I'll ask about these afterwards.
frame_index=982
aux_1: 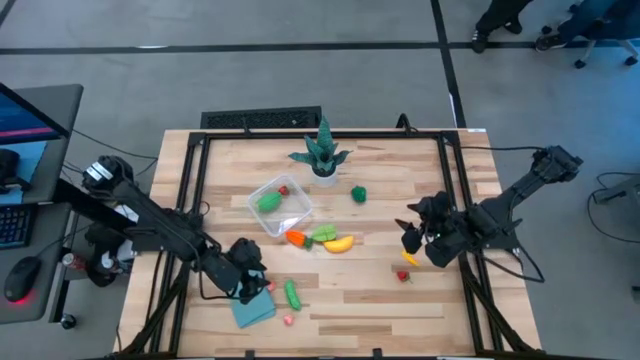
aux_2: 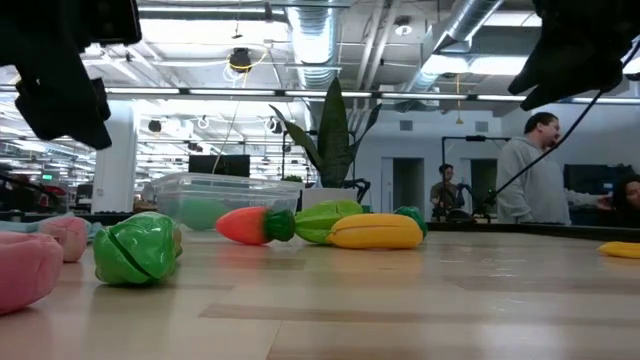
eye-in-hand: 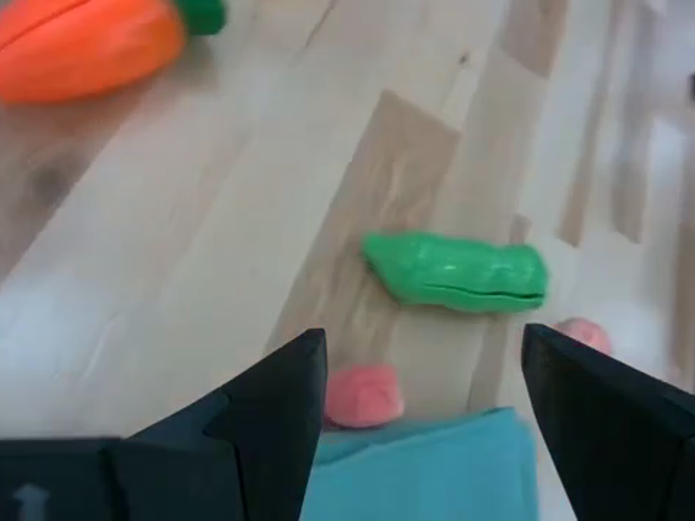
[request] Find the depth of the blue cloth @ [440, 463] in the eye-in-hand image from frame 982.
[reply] Around 17.3 cm
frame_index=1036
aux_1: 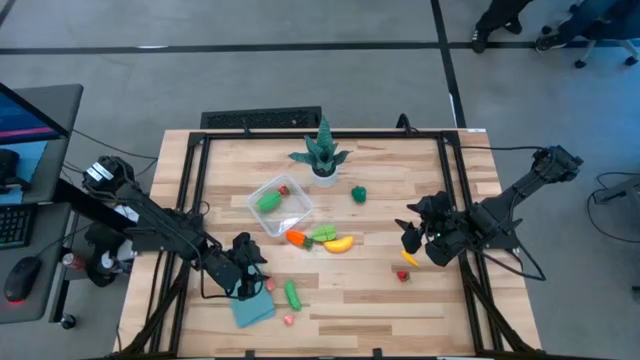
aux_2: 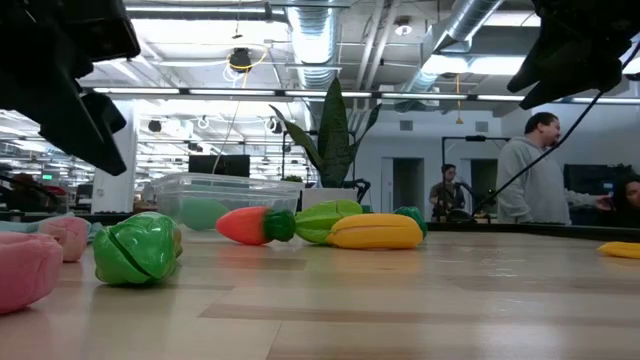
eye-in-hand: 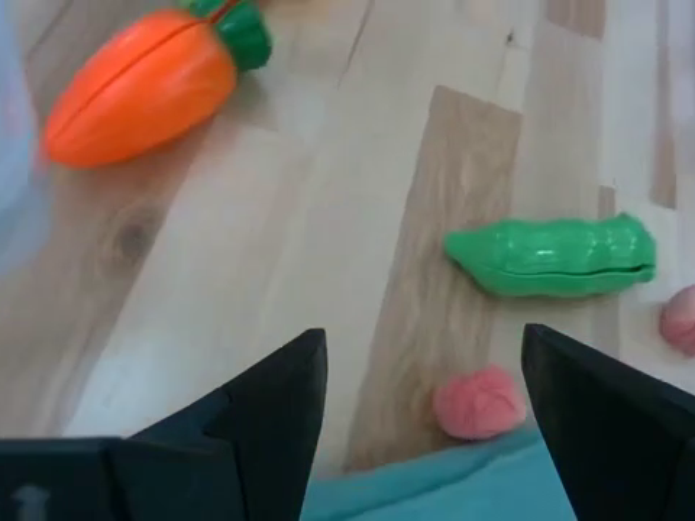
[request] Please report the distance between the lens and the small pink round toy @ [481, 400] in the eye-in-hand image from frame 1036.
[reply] Around 15.1 cm
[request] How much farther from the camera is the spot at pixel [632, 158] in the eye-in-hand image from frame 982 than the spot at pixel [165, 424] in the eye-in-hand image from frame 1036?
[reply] 22.5 cm
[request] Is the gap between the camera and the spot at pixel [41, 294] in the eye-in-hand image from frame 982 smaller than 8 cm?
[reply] No
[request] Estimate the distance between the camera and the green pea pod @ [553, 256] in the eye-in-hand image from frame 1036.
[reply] Around 17.2 cm
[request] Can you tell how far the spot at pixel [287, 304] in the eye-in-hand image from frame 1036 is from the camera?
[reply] Around 17.6 cm
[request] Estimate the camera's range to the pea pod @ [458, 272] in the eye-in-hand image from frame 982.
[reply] Around 19.1 cm
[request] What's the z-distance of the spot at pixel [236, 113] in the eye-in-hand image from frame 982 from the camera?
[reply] Around 20.6 cm
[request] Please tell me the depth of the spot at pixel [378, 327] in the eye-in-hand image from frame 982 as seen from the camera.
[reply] Around 20.0 cm
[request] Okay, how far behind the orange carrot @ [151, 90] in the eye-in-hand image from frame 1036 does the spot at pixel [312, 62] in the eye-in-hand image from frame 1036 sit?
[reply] Around 5.6 cm
